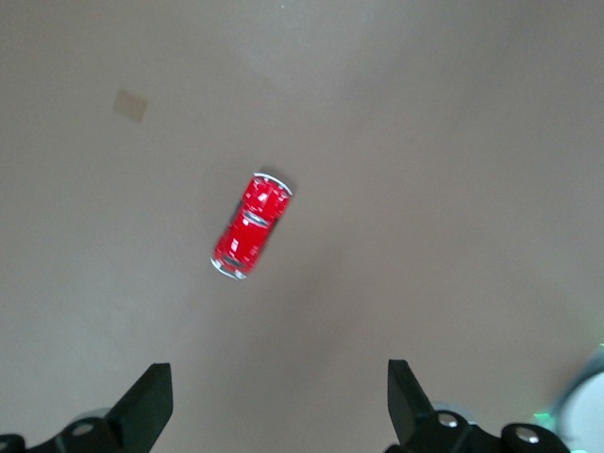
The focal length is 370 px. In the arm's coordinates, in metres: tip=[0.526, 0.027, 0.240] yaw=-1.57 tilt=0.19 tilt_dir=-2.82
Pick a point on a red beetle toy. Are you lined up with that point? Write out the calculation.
Red beetle toy: pixel (267, 195)
Going straight down, the gripper lands at: (282, 228)
Error right in the picture: about -0.014 m
Error up in the picture: about 0.040 m
Picture right, in the arm's axes = (cos(yaw), sin(yaw)) = (cos(-1.57), sin(-1.57)) = (0.001, -1.000)
Picture up, in the arm's axes = (-sin(yaw), cos(yaw)) = (1.000, 0.001)
Move = error right * picture right + error up * picture up = -0.014 * (0.001, -1.000) + 0.040 * (1.000, 0.001) = (0.040, 0.014) m
Target = tip + move = (0.526, 0.027) + (0.040, 0.014) = (0.566, 0.041) m
Length of the move = sqrt(0.040^2 + 0.014^2) = 0.042 m
Lined up (within 0.02 m)? 0.042 >= 0.02, so no
